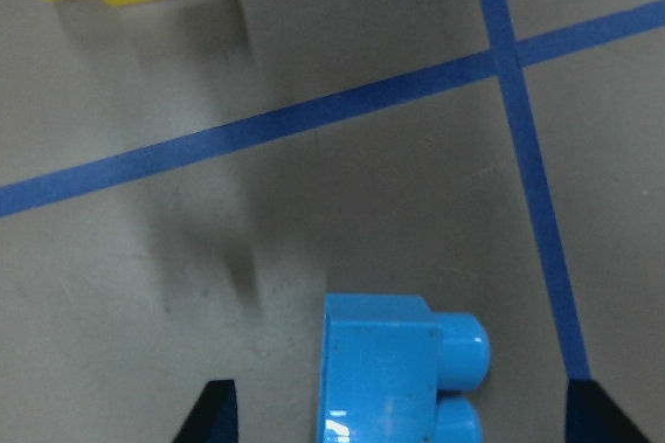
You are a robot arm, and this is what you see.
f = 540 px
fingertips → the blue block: 2 centimetres
